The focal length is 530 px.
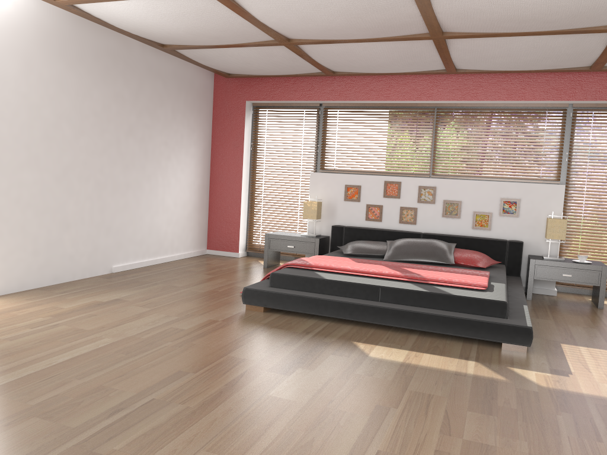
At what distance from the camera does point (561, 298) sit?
18.2 feet

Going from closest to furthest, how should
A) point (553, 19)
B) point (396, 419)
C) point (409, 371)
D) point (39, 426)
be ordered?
point (39, 426) < point (396, 419) < point (409, 371) < point (553, 19)

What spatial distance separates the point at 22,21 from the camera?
4.30 meters

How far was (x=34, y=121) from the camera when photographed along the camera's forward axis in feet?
14.7

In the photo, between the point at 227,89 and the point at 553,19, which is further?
the point at 227,89

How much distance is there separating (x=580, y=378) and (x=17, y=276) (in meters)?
4.30

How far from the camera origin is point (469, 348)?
361cm

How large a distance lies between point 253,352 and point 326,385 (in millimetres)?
638

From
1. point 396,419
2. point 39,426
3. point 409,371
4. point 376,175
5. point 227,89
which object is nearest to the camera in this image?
point 39,426

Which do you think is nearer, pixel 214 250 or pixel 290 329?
pixel 290 329

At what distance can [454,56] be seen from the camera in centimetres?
508

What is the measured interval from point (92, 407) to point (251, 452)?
0.82 metres

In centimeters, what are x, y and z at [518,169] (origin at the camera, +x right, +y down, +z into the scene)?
(246, -67, 601)

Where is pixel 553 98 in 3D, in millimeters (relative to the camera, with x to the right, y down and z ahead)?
(2708, -1400, 5683)

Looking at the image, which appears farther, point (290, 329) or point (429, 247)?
point (429, 247)

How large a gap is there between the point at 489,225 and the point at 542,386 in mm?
3162

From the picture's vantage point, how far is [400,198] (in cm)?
623

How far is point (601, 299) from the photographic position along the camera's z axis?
5157 mm

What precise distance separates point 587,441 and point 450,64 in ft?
13.3

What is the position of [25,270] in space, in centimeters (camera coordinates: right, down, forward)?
(-239, 37, 453)

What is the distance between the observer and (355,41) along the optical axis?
4.76m

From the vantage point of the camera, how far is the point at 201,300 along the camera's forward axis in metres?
4.54

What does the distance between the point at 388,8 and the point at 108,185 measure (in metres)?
3.27
